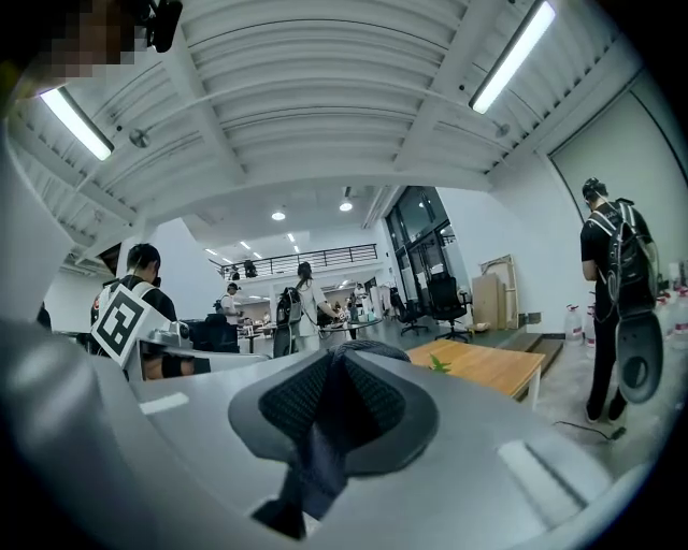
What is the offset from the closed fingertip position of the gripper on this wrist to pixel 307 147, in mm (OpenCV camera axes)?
(-348, -1378, 1367)

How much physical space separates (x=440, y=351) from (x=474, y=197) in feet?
10.529

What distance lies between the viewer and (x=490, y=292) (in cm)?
236.5

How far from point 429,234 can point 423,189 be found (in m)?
1.532

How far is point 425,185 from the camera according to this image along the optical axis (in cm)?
203.3

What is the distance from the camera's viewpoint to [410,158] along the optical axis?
5.381ft

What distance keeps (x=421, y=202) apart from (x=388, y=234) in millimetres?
2472

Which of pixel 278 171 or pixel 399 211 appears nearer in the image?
pixel 278 171

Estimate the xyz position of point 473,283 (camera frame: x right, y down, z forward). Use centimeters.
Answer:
(275.7, 24.3, 283.9)

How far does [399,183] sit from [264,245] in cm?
688.9

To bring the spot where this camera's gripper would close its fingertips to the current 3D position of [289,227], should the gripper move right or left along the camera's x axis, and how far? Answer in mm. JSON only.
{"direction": "left", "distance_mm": 2358}

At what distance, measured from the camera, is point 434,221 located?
425.3 centimetres

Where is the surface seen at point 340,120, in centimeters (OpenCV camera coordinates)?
(-1.0, -144.0, 122.2)

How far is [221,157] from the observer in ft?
3.730

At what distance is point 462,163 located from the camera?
186.3cm

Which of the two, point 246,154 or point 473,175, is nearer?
point 246,154

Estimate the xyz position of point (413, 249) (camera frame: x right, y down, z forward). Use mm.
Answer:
(2688, -811, 5742)

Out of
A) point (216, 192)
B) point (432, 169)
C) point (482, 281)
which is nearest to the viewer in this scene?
point (216, 192)

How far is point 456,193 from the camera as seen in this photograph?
119.09 inches

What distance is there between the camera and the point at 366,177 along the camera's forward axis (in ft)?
5.847

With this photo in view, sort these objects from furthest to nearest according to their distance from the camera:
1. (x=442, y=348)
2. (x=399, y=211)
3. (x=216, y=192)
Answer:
(x=399, y=211) → (x=216, y=192) → (x=442, y=348)

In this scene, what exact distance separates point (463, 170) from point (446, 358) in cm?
277.2

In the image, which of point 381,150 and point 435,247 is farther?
point 435,247

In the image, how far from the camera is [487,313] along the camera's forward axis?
93.04 inches

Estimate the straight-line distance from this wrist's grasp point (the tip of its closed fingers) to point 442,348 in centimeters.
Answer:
156.3

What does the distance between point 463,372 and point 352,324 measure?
1514 millimetres

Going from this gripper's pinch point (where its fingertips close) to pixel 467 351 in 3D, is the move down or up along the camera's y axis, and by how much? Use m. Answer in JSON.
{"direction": "down", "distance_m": 0.571}
